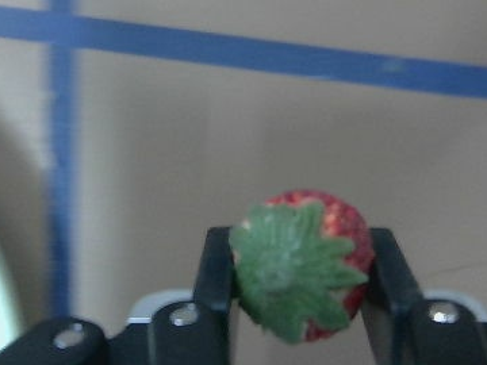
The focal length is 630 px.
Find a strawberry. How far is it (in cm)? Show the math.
Position in the image: (302, 246)
Edge pixels: (292, 191), (316, 339)
Span in the image = sqrt((316 - 292)^2 + (339 - 191)^2) = 150 px
Physical span ≈ 3.2 cm
Depth = focal length * physical span / span in the image = 630 * 3.2 / 150 = 13.4 cm
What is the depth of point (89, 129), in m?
0.201
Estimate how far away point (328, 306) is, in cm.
13.3
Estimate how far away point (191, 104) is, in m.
0.196
